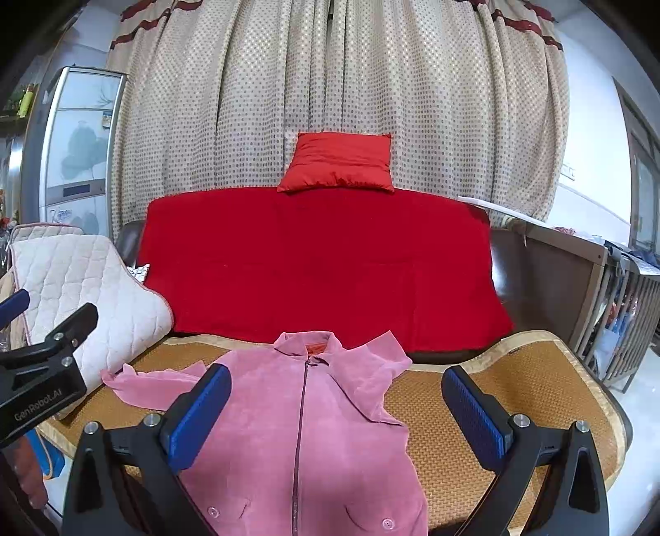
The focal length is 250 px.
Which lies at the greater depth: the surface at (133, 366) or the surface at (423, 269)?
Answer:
the surface at (423, 269)
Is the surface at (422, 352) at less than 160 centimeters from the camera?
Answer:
yes
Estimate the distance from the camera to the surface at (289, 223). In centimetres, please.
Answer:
approximately 79.7 centimeters
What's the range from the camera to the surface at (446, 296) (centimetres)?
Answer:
approximately 72.7 centimeters
